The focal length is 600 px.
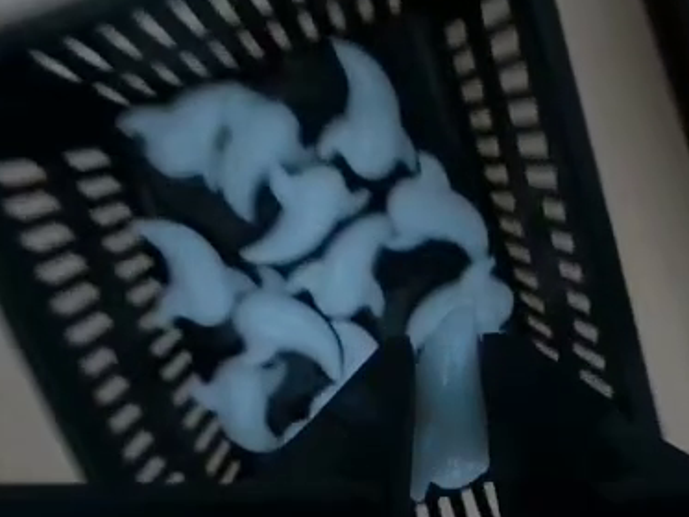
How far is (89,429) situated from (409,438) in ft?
0.219

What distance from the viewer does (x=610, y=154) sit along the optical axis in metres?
0.164

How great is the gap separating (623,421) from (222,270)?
0.109 metres

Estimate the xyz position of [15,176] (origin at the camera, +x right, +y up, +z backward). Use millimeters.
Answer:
(-64, 16, -122)

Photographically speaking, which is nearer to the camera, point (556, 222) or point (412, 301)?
point (556, 222)

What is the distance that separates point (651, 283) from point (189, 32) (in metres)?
0.140

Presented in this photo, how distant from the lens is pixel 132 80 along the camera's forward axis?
13.5 centimetres

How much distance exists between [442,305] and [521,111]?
0.182 feet

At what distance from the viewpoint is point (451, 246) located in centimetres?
15.2

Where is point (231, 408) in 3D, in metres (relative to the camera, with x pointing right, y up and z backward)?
(-0.030, -0.040, -0.163)

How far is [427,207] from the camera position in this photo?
149 mm

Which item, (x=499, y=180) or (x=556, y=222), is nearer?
(x=556, y=222)

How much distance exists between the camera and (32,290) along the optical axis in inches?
4.73

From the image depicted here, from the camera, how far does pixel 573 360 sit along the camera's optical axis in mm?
139

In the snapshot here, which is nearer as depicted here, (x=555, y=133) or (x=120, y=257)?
(x=555, y=133)

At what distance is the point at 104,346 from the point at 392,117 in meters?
0.085

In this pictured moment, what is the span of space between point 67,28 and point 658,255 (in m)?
0.157

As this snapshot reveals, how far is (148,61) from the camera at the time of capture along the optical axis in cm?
12.8

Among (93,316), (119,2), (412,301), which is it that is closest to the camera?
(119,2)

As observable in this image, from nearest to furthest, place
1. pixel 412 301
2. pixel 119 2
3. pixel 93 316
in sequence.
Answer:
pixel 119 2
pixel 93 316
pixel 412 301

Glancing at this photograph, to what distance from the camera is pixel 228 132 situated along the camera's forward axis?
0.149m

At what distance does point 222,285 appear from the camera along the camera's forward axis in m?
0.157

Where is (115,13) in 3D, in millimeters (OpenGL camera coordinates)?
(-39, 42, -104)
